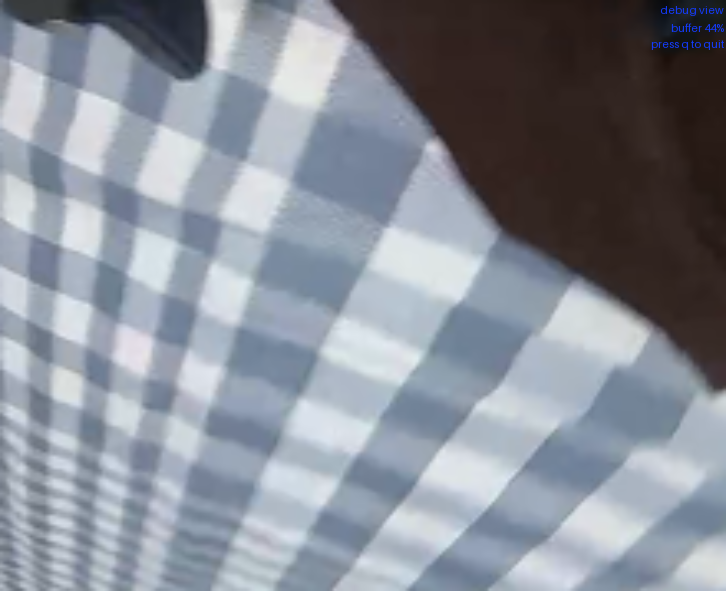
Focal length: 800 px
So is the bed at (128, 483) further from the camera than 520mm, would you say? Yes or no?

no

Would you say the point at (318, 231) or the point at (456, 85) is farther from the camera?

the point at (318, 231)

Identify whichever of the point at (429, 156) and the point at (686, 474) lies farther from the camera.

the point at (686, 474)

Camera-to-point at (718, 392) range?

253mm

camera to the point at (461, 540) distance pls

353mm

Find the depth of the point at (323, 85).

221mm

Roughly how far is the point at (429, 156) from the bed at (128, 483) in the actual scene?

260mm

